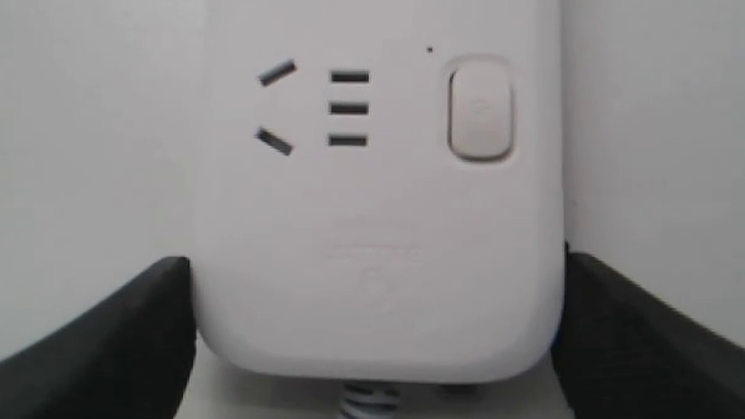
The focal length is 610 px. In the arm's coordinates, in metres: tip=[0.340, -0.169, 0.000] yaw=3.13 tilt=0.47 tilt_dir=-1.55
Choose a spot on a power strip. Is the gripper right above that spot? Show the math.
Power strip: at (373, 202)
Spot straight below the gripper: (378, 324)
Error right in the image ≈ 0.000 m
Error up in the image ≈ 0.023 m
Image right, in the arm's axes = (cos(yaw), sin(yaw)) = (cos(3.13), sin(3.13)) = (-1.000, 0.012)
Image up, in the arm's axes = (-sin(yaw), cos(yaw)) = (-0.012, -1.000)
Move = error right * image right + error up * image up = 0.000 * (-1.000, 0.012) + 0.023 * (-0.012, -1.000) = (0.000, -0.023) m
Target = tip + move = (0.340, -0.169) + (0.000, -0.023) = (0.340, -0.192) m
Distance to move = sqrt(0.000^2 + (-0.023)^2) = 0.023 m
Lined up (within 0.02 m)? 0.023 >= 0.02, so no
